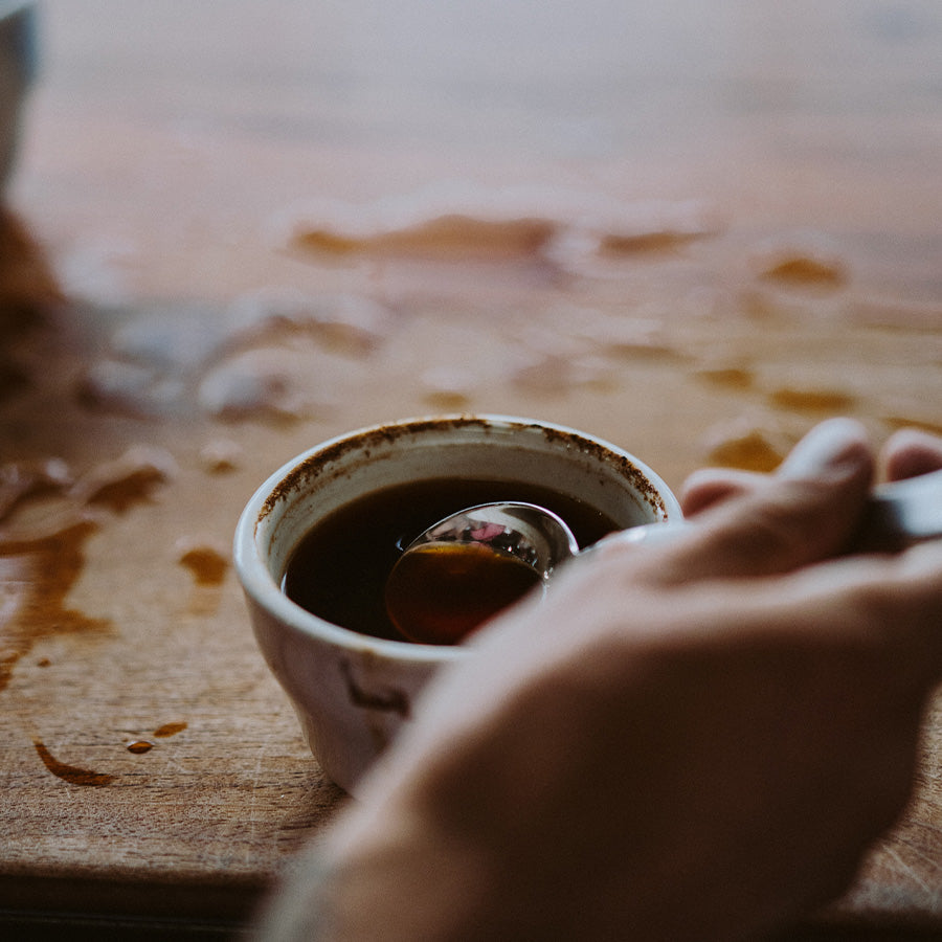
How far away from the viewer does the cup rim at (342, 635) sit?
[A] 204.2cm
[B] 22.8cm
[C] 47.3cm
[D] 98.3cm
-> B
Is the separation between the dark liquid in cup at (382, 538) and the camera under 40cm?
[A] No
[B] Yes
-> B
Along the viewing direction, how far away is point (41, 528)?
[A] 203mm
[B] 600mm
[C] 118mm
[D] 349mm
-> D
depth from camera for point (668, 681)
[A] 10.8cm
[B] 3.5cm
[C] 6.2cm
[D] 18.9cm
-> D
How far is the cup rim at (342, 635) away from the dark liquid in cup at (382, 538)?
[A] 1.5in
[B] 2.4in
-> B
